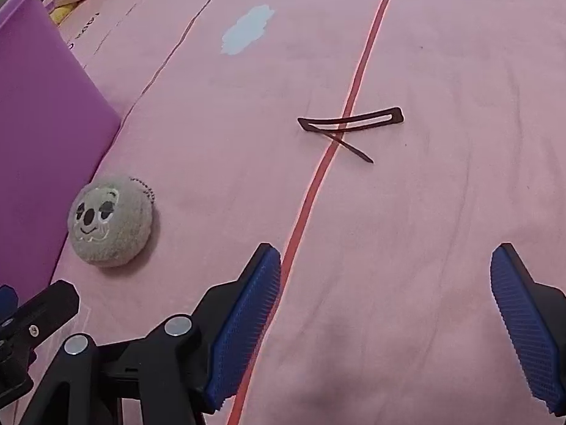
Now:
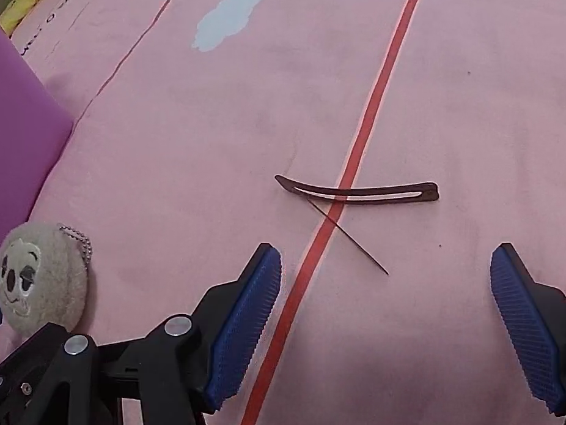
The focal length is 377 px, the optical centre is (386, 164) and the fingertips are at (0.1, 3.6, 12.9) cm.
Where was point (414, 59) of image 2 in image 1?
[385, 42]
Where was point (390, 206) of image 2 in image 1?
[374, 128]
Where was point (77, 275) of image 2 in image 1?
[147, 208]
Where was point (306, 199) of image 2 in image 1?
[318, 132]
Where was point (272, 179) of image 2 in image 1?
[295, 121]
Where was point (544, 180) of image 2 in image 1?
[471, 101]
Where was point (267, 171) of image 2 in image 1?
[291, 117]
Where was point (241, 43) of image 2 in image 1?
[262, 46]
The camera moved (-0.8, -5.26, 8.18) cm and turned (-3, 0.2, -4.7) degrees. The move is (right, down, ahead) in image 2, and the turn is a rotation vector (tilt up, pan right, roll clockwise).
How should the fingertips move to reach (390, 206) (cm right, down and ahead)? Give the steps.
Same point in image 1: (374, 128)
Lens distortion: small
With the camera's turn undone = (374, 128) rotated by (3, -0.2, 4.7) degrees = (376, 107)
Disparity in y = 107 - 206 = -99 px
Pixels from centre = 107 - 164 = -57 px
Depth = (focal length × move down - pixels from centre × move ahead) / disparity = (377 × (-5.26) - (-57) × 8.18) / (-99) = (-1983.02 - (-466.26)) / (-99) = -1516.76 / (-99) = 15.3 cm
Right of the camera = (x - centre x) × depth / focal length = (390 - 386) × 15.3 / 377 = 0.2 cm
Down from the camera = (y - centre y) × depth / focal length = (206 - 164) × 15.3 / 377 = 1.7 cm
Offset = (right, down, depth) - fingertips = (0.2, 1.7, 15.3) - (0.1, 3.6, 12.9) = (0.1, -1.9, 2.4) cm
Between the fingers? no
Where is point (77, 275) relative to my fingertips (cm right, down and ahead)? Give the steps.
Same point in image 1: (147, 208)
Lens distortion: too large to triangulate
Depth ≈ 13.9 cm
Right of the camera ≈ -16.0 cm
Down from the camera ≈ 5.8 cm
Offset = (right, down, depth) - fingertips = (-16.0, 5.8, 13.9) - (0.1, 3.6, 12.9) = (-16.1, 2.2, 1.0) cm
Between the fingers? no
